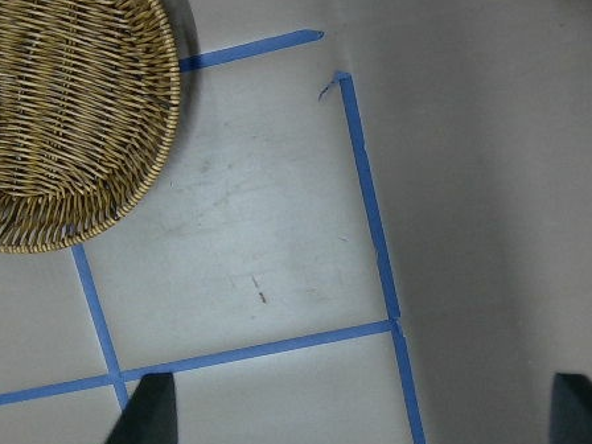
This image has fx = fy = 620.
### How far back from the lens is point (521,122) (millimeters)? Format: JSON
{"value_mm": 448}

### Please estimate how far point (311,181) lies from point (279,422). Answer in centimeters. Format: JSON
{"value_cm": 20.7}

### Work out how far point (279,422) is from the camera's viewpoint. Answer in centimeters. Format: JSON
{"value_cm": 52.6}

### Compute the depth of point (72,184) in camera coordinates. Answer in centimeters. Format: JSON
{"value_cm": 47.8}

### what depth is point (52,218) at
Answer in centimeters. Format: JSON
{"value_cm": 47.2}

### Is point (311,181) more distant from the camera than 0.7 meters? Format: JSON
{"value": false}

